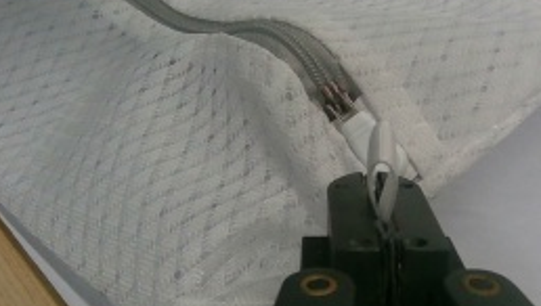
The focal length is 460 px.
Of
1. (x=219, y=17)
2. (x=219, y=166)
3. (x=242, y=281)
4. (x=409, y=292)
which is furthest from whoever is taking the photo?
(x=219, y=17)

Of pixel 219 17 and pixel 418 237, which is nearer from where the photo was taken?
pixel 418 237

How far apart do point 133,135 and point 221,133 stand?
32 millimetres

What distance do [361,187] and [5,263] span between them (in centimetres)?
13.3

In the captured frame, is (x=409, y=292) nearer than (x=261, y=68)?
Yes

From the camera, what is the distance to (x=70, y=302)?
0.506 feet

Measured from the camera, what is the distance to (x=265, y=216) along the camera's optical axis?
14.2cm

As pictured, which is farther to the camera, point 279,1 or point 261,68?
point 279,1

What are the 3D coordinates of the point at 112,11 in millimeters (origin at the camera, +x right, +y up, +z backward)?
(-65, 58, -204)

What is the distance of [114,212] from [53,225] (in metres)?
0.022

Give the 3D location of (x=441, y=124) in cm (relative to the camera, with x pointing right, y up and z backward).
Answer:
(5.5, 0.9, -14.1)

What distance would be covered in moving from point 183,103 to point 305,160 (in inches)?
2.33

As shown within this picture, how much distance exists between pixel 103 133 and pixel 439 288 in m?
0.141

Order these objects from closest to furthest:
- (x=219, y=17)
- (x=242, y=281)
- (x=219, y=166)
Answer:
(x=242, y=281)
(x=219, y=166)
(x=219, y=17)

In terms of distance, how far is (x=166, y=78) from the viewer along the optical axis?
18.1cm

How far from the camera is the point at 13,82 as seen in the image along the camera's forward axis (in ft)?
0.640

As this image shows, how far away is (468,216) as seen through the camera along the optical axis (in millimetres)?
152

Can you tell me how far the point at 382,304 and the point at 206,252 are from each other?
72mm

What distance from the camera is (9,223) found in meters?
0.169

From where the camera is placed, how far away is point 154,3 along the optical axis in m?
0.207

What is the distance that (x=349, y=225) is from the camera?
83 millimetres

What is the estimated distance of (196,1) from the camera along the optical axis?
20.7cm

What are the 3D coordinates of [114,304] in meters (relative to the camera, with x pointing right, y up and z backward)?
(-0.046, -0.046, -0.141)
